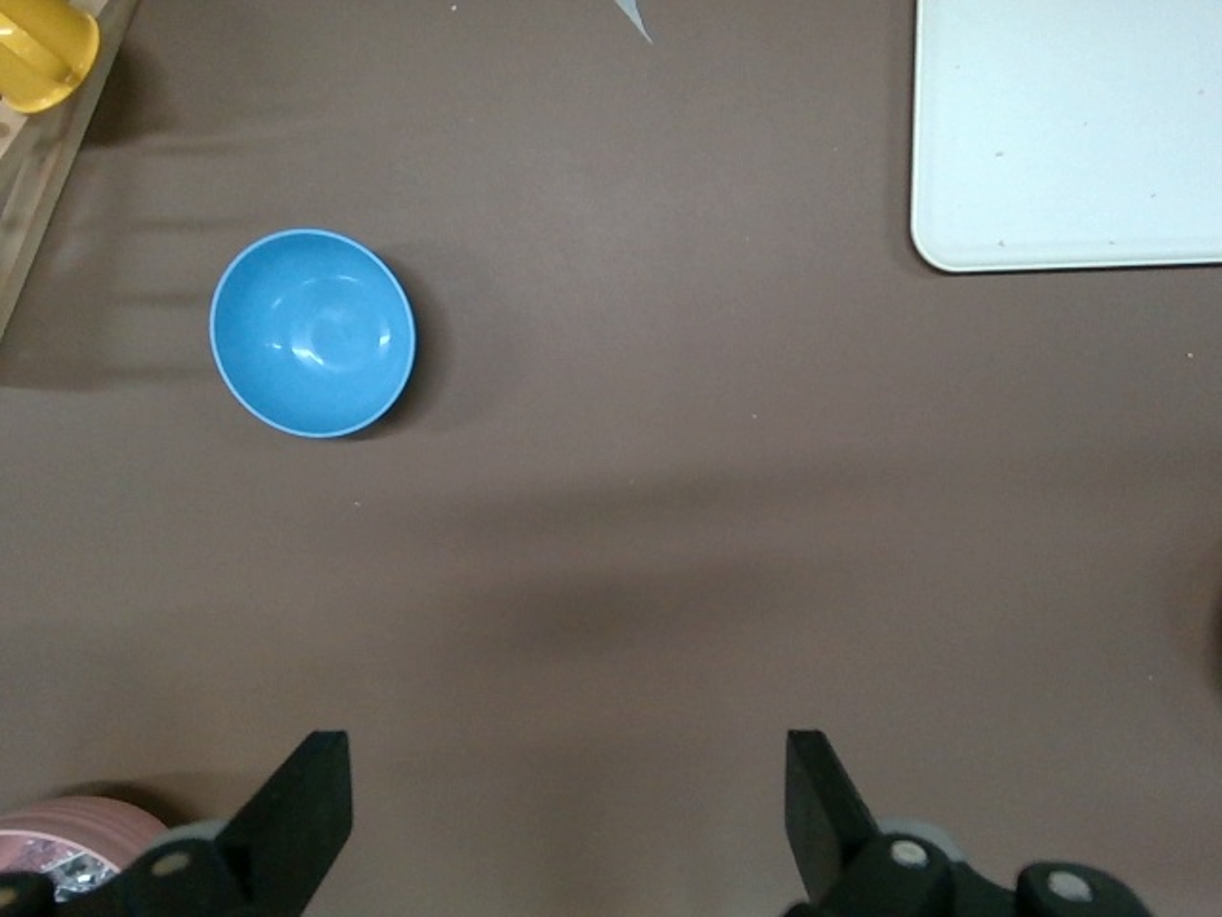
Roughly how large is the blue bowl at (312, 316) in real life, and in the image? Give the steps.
True span ~ 13.5 cm
Opposite edges: (313, 230), (313, 436)
Span in the image = 436 - 230 = 206 px
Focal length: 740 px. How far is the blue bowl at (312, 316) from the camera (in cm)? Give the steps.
Depth = focal length * true span / span in the image = 740 * 13.5 / 206 = 48.5 cm
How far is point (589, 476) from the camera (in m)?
0.547
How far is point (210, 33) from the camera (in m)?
0.496
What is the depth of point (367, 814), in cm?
59.6
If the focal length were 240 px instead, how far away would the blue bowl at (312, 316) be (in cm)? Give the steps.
Depth = focal length * true span / span in the image = 240 * 13.5 / 206 = 15.7 cm
